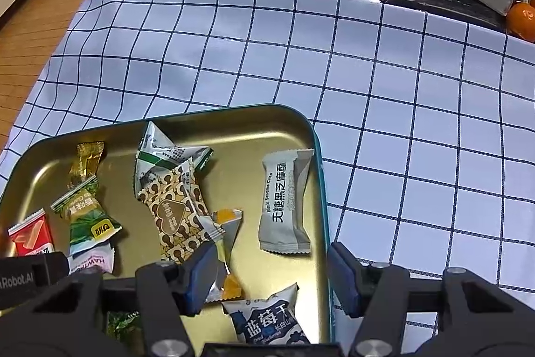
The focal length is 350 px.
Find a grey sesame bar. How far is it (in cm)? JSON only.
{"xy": [284, 208], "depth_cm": 23.2}
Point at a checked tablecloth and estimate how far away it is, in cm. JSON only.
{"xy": [452, 138], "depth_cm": 25.9}
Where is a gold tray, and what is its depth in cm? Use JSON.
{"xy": [46, 166], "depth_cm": 31.9}
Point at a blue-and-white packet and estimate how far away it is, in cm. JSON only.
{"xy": [268, 318], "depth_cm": 19.5}
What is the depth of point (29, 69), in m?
1.004
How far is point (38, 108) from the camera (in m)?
0.379
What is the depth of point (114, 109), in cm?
34.4
